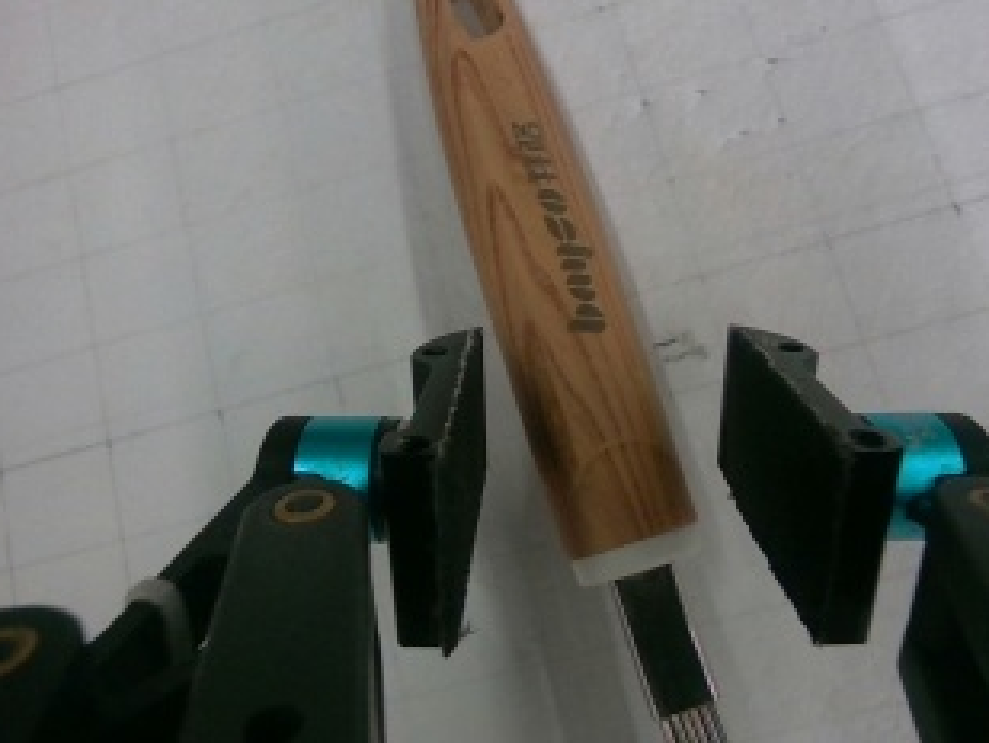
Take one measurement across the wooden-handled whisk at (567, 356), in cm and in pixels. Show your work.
Physical size ≈ 1.9 cm
Endpoints: (514, 374), (635, 335)
Size in the image = √((635 - 514)² + (374 - 335)²) = 127 px
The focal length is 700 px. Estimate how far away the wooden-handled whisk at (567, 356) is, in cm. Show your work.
Depth = focal length × physical size / size in the image = 700 × 1.9 / 127 = 10.5 cm
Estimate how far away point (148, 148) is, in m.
0.143
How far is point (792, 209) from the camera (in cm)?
12.6
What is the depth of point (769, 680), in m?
0.113
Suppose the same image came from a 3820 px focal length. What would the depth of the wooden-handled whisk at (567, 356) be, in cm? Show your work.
Depth = focal length × physical size / size in the image = 3820 × 1.9 / 127 = 57.1 cm
